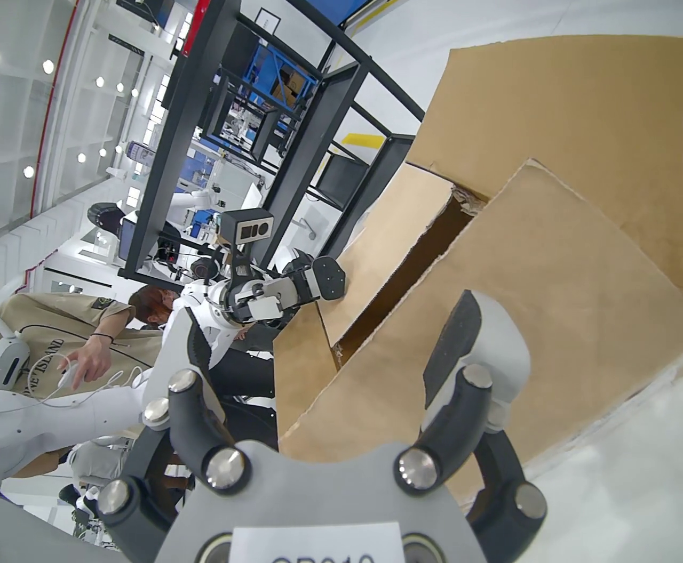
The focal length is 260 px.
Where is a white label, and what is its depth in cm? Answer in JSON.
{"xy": [318, 544], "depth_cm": 4.9}
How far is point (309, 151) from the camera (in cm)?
73.6
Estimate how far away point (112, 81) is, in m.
3.882
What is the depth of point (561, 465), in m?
0.235
